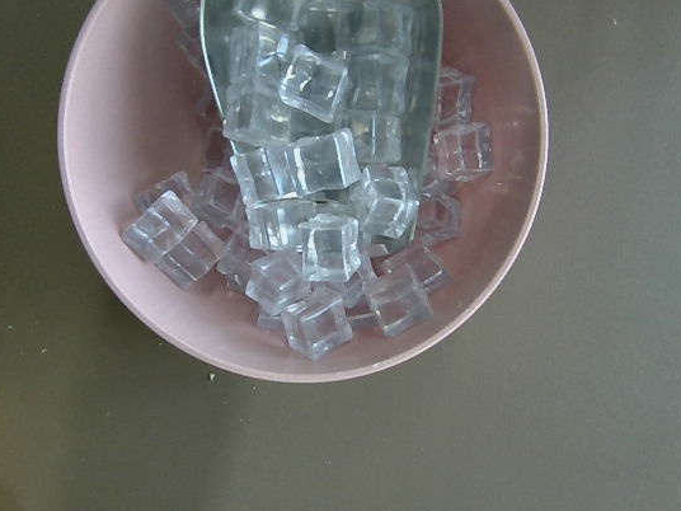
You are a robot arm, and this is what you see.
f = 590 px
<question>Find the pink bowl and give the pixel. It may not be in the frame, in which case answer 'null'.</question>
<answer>102,211</answer>
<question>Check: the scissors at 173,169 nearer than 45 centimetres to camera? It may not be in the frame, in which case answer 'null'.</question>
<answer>null</answer>
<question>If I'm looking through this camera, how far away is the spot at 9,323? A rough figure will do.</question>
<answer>Around 34 centimetres</answer>
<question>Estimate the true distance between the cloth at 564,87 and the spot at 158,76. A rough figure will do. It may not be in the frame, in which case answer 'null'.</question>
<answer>null</answer>
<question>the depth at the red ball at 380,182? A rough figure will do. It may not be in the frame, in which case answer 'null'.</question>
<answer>null</answer>
